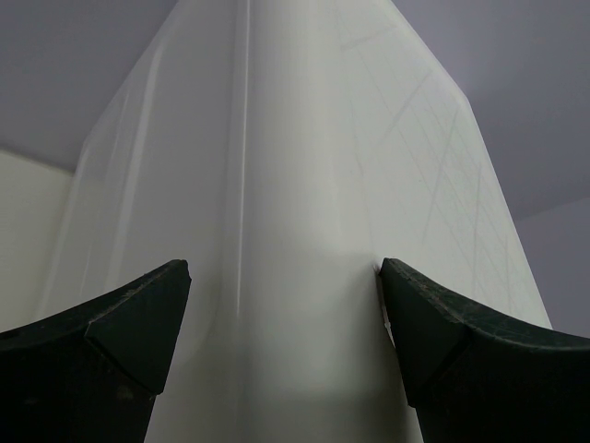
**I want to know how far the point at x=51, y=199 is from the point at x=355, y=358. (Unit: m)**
About 0.542 meters

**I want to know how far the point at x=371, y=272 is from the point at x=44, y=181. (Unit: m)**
About 0.542 meters

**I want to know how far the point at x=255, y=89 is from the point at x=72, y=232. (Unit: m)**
About 0.296 meters

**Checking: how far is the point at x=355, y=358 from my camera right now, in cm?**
About 11.5 centimeters

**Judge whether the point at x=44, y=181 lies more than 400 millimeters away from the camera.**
Yes

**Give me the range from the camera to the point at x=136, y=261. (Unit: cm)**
About 20.6 centimeters

